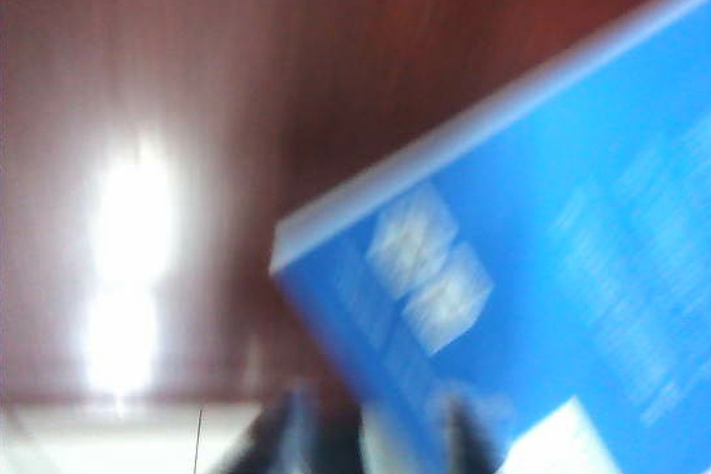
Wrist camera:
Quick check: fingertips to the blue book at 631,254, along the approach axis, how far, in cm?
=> 12.0 centimeters
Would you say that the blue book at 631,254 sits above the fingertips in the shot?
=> yes
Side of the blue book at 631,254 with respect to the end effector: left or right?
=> right
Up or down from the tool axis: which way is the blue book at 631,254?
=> down
